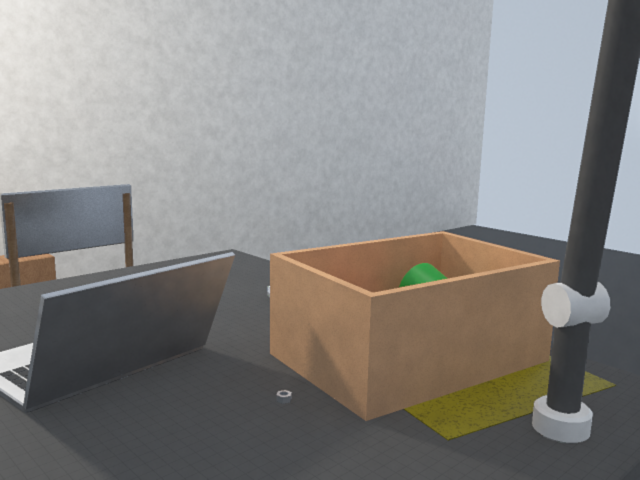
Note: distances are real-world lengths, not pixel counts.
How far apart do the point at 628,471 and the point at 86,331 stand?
685mm

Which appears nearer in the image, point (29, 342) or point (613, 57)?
point (613, 57)

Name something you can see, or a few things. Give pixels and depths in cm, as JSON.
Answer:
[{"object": "laptop", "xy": [113, 331], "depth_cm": 84.2}]

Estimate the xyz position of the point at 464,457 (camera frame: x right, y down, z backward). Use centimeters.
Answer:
(17.2, 25.8, -72.8)

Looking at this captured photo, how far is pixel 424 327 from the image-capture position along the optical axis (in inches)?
32.72

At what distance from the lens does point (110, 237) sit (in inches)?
83.62

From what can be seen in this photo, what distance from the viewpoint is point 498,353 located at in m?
0.932

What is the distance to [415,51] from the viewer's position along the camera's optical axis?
16.735ft

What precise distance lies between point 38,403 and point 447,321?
22.15 inches

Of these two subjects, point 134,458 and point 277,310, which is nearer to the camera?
point 134,458

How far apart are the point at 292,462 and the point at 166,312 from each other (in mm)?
313

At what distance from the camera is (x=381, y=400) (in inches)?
31.98

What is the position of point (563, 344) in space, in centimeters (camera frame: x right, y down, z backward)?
(29.9, 12.8, -75.3)

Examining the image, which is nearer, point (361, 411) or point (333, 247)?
point (361, 411)

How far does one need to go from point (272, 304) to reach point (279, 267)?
70 mm

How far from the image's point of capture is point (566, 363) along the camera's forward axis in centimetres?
75.4

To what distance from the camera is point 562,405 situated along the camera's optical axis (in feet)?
2.513

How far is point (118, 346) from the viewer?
2.848ft
